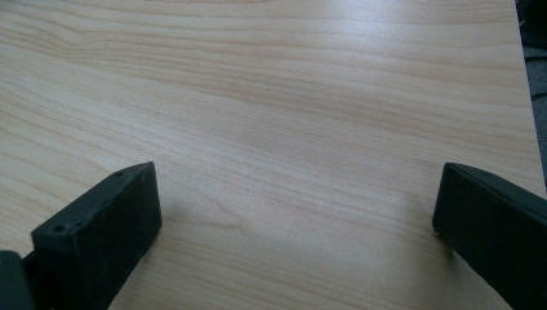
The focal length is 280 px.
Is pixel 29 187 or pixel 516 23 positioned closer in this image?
pixel 29 187

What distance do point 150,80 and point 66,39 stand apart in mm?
54

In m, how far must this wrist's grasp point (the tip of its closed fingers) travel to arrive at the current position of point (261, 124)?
0.023

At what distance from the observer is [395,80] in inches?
4.91

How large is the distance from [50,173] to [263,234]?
3.29 inches

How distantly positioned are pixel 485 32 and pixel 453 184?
4.24 inches

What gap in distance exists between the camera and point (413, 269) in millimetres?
90

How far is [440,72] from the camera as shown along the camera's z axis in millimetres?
127

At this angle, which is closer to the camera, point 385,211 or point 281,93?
point 385,211

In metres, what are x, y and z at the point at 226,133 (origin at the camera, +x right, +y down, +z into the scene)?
(-0.018, -0.008, 0.113)

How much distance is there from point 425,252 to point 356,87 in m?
0.071

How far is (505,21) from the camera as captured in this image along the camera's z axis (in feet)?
0.466

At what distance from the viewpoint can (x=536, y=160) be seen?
0.107m

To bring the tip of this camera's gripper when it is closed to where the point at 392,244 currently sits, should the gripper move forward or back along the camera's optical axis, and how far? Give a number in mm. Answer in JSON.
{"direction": "back", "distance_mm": 19}

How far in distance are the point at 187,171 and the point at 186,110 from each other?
2.8 cm

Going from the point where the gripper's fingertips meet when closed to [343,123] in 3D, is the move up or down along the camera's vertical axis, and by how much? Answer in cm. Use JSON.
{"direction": "up", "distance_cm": 1.9}

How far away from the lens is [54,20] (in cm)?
14.3

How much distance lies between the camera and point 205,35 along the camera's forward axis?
5.43 inches

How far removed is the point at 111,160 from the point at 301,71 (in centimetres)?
8.7

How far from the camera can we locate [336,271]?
8.9 cm

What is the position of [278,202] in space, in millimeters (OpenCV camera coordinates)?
(2, 17, 100)

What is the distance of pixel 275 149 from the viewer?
10.9 cm

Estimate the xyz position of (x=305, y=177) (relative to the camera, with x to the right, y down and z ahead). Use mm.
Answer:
(12, 8, 104)

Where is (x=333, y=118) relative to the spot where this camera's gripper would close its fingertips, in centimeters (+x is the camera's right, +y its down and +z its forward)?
(1.6, -2.2, 0.3)
